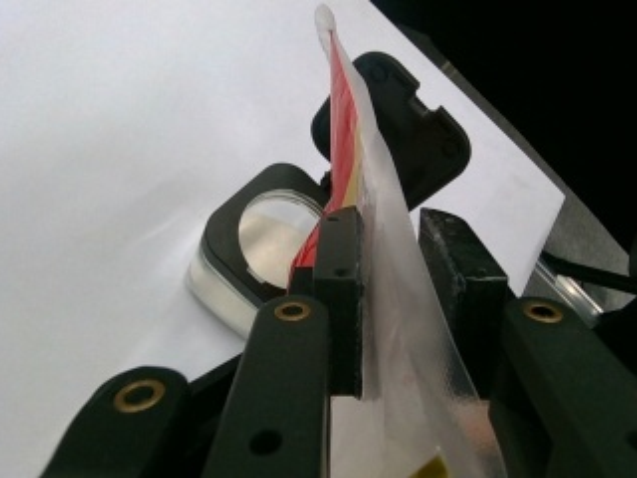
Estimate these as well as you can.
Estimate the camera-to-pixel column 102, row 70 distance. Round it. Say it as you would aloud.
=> Thirty-one centimetres
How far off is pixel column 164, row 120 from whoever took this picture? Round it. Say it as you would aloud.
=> Thirty-two centimetres
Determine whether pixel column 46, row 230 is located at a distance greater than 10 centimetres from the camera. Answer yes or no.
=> Yes
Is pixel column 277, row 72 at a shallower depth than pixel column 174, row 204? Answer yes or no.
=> No
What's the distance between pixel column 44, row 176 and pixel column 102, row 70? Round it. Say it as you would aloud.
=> Nine centimetres
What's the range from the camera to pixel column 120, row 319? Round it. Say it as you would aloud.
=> Twenty-six centimetres
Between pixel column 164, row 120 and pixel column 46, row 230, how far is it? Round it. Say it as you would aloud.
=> Eleven centimetres
